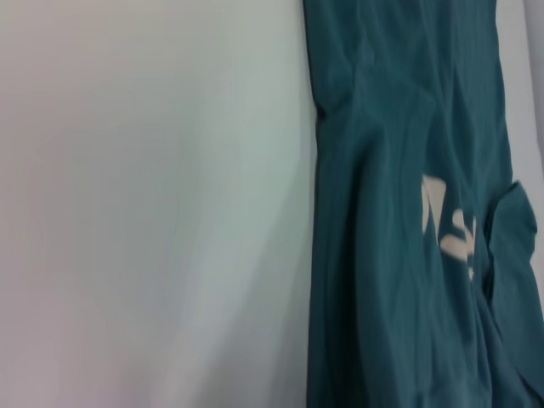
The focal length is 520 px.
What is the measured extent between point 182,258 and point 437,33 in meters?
0.368

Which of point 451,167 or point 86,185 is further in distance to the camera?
point 451,167

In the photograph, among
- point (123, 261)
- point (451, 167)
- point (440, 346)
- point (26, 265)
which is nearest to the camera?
point (26, 265)

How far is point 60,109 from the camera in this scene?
13.4 centimetres

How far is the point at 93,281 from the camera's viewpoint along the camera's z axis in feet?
0.443

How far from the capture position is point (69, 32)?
0.456 ft

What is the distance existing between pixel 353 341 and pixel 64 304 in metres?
0.133

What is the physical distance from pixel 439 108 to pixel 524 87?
1.901 feet

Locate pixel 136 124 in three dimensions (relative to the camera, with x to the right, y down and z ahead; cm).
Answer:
(-3.9, -2.5, 15.4)

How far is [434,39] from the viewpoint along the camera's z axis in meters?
0.436

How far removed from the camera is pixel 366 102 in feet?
0.895

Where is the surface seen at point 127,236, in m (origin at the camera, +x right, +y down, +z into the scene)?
(-0.039, 0.008, 0.146)

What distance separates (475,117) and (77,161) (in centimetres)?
46.2

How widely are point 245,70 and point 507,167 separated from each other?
1.493ft

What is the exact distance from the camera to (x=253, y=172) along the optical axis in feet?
0.656

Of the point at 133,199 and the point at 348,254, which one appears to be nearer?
the point at 133,199

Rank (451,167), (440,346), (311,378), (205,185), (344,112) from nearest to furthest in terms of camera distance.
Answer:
(205,185)
(311,378)
(344,112)
(440,346)
(451,167)

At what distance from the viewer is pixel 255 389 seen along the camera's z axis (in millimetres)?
183

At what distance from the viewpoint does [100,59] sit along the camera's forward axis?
147 mm

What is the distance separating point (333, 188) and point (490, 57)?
46.9 cm

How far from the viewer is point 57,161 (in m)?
0.131

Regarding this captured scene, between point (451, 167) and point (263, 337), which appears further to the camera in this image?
point (451, 167)

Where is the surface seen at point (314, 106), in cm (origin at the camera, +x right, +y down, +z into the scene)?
(2.3, -4.9, 25.1)
